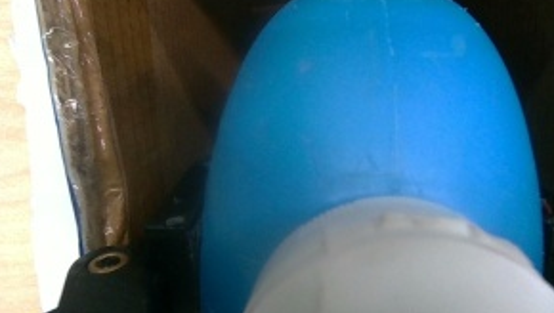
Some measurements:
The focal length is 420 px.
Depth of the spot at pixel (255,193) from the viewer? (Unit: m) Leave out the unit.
0.079
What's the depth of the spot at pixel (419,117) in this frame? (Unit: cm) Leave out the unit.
7.4
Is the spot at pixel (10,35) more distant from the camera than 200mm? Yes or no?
yes
